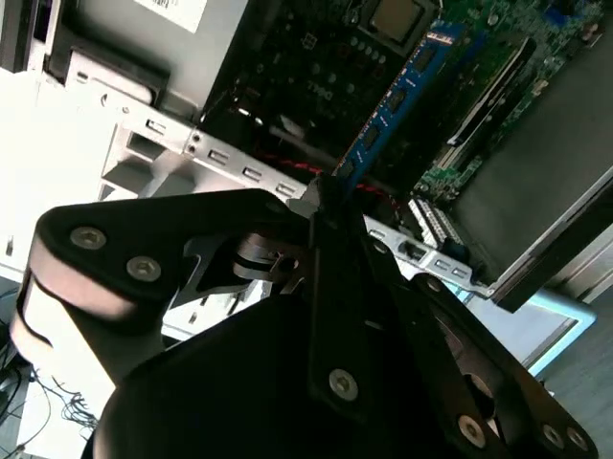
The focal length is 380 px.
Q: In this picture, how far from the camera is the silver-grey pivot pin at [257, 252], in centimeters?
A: Approximately 11.2 cm.
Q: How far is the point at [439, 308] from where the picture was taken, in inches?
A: Approximately 4.5 in.
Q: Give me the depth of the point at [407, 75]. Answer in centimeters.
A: Approximately 15.0 cm.
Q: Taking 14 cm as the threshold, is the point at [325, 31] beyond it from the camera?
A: Yes.
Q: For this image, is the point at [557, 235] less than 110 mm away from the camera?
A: No.
